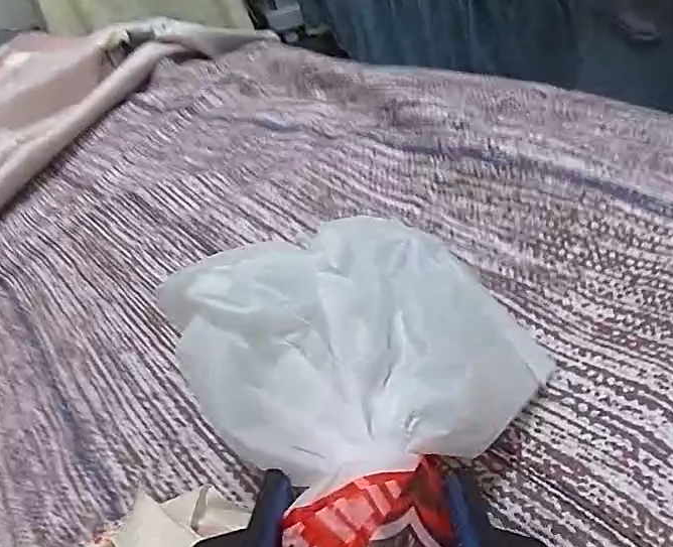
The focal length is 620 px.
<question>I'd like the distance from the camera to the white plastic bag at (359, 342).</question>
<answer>12.2 centimeters</answer>
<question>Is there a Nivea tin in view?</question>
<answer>nope</answer>
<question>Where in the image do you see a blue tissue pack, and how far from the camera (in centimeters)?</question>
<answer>I can't answer that: there isn't a blue tissue pack in the photo.</answer>
